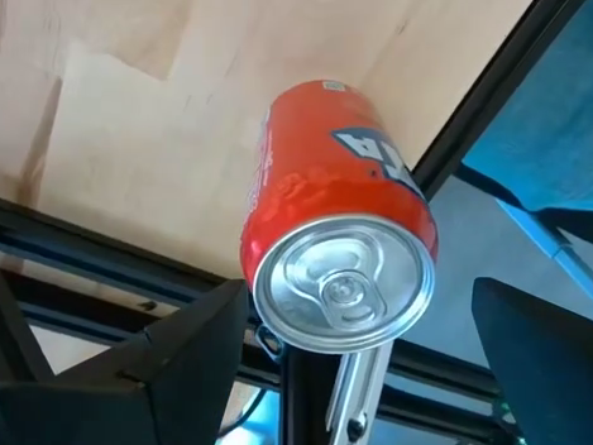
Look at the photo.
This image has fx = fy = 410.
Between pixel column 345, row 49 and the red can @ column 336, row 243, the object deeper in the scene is pixel column 345, row 49.
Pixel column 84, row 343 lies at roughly 29 centimetres from the camera.
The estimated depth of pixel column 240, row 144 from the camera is 23 centimetres.
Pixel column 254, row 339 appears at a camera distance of 30 centimetres.
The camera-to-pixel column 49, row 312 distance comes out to 27 centimetres.
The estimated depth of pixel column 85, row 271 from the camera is 26 centimetres.
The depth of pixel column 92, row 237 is 26 centimetres.
